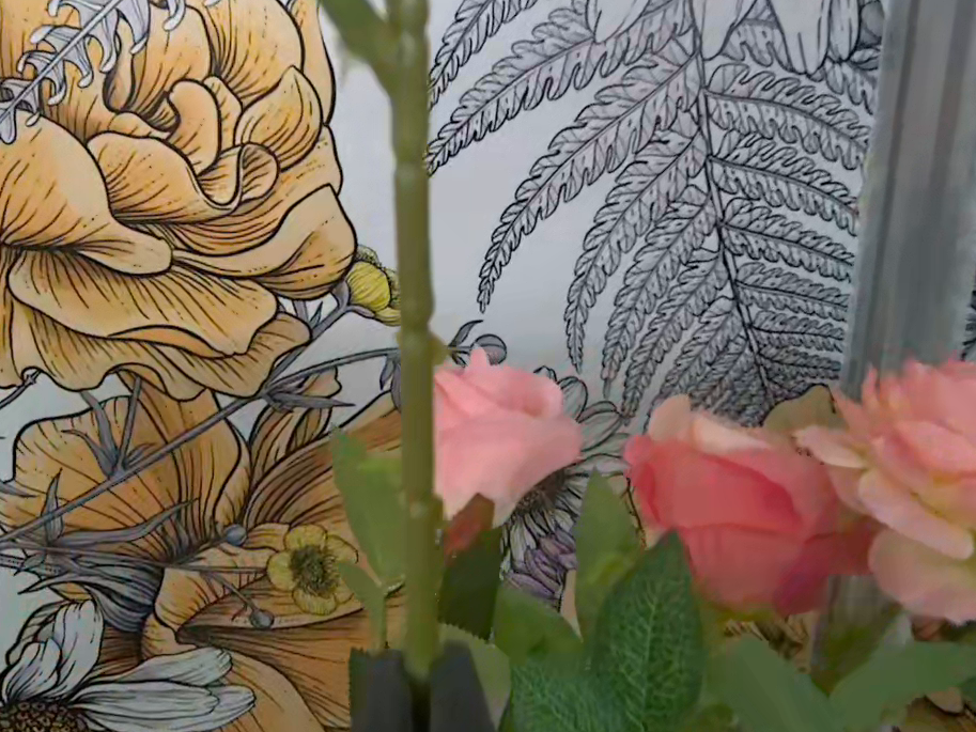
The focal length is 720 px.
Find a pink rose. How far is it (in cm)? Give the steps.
Location: (730, 489)
Edge pixels: (688, 555), (800, 452)
Size in the image = sqrt((800 - 688)^2 + (555 - 452)^2) = 152 px
True size ≈ 4.2 cm
Depth = focal length * true size / size in the image = 720 * 4.2 / 152 = 19.9 cm
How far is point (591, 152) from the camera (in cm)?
38.3
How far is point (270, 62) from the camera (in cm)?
36.5
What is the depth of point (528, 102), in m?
0.37
